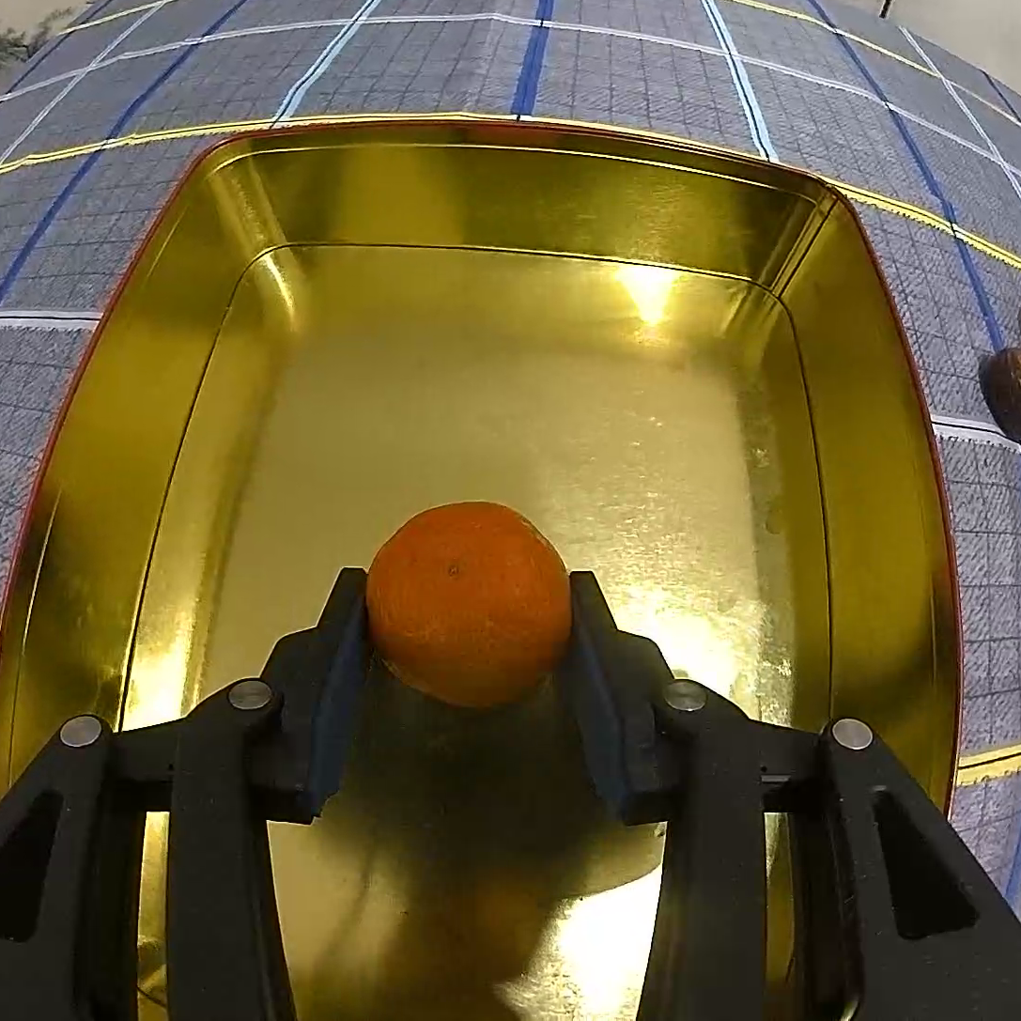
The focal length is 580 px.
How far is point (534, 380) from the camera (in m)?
0.152
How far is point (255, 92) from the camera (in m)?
0.228
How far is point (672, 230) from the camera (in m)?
0.152
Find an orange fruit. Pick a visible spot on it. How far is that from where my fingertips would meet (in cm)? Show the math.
Where the fingertips would meet: pixel (461, 586), depth ≈ 13.1 cm
Orange fruit: pixel (469, 590), depth ≈ 9.7 cm
Forward = object depth − fingertip depth = 9.7 − 13.1 = -3.4 cm
Right of the fingertips ≈ 0.1 cm
Down from the fingertips ≈ -0.8 cm
Distance = √(forward² + right² + down²) = √((-3.4)² + 0.1² + (-0.8)²) = 3.5 cm
